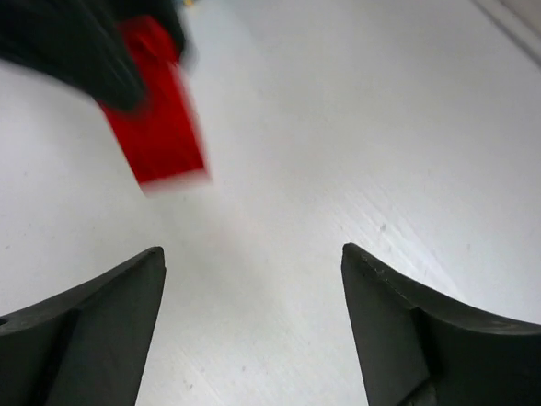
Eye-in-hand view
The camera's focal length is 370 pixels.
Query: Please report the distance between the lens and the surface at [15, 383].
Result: The camera is 0.061 m from the surface at [15, 383].
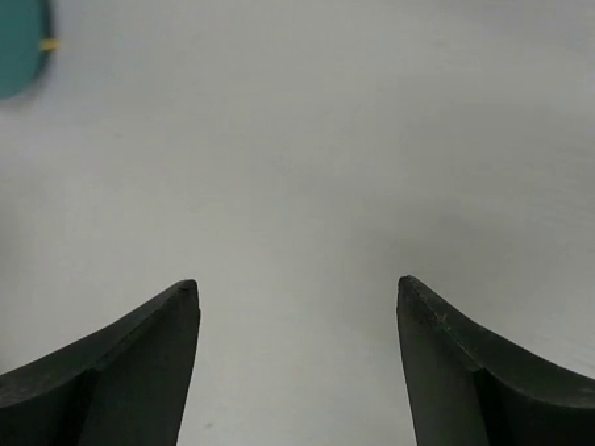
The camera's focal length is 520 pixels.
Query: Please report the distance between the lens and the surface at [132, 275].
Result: The camera is 0.462 m from the surface at [132, 275].
